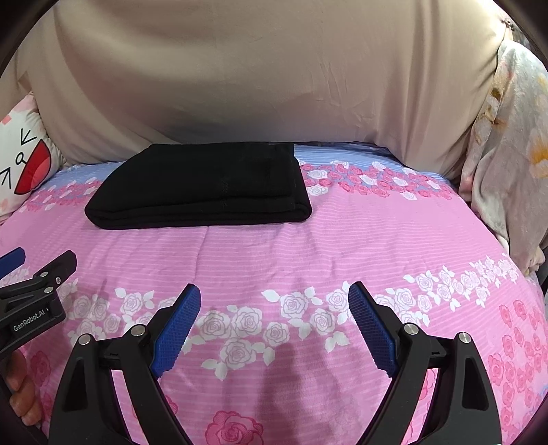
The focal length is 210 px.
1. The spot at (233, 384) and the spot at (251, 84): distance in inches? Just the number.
16.3
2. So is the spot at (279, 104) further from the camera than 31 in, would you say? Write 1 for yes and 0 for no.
0
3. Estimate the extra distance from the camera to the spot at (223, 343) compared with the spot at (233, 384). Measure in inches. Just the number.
0.9
